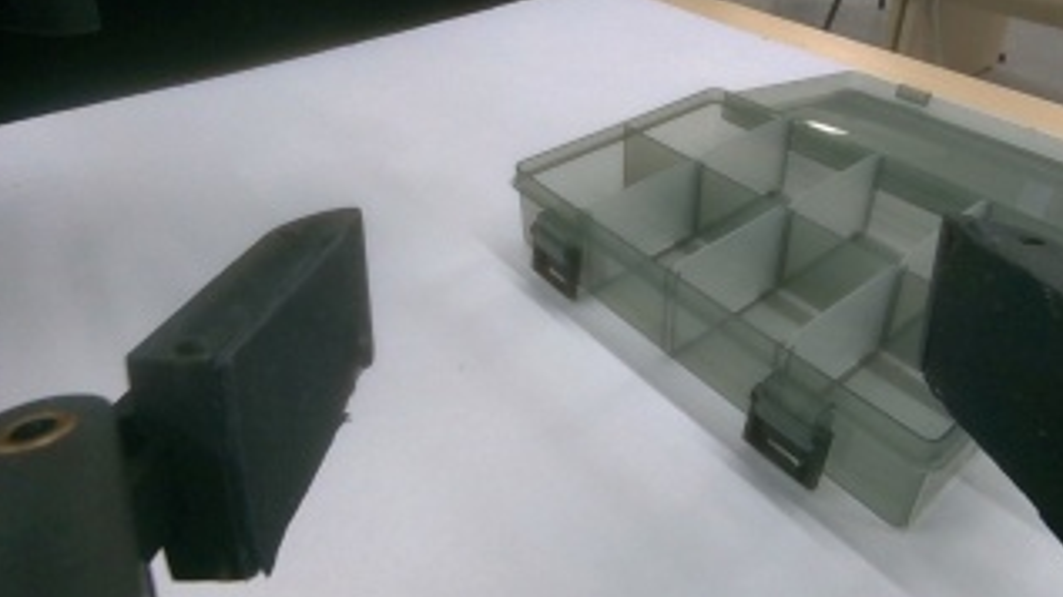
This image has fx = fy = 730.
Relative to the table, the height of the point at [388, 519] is 0.0 cm.
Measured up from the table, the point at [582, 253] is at 2.5 cm.
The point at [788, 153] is 2.2 cm above the table.
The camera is 19.8 cm above the table.
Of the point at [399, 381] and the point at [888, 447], the point at [399, 381] is lower.
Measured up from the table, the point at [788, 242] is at 2.7 cm.
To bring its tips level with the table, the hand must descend 13.2 cm.
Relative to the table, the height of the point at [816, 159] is 2.4 cm.
